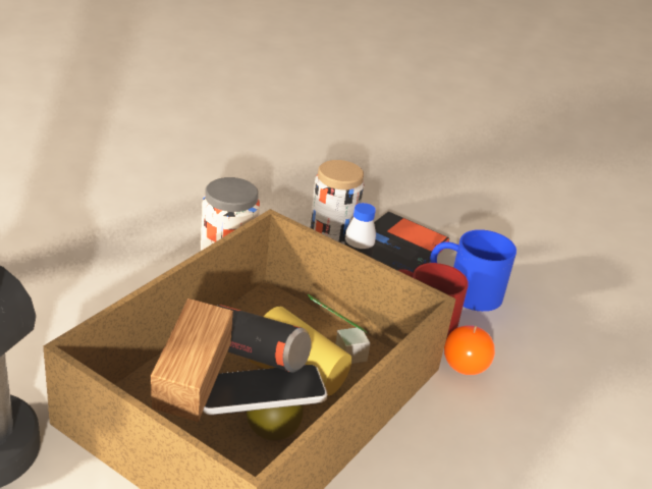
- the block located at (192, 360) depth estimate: 94.3 cm.
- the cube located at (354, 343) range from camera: 116.1 cm.
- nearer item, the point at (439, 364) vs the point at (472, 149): The point at (439, 364).
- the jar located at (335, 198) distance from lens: 135.6 cm.
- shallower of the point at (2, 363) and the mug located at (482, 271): The point at (2, 363).
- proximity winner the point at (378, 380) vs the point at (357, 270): The point at (378, 380).
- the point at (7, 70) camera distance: 180.8 cm.
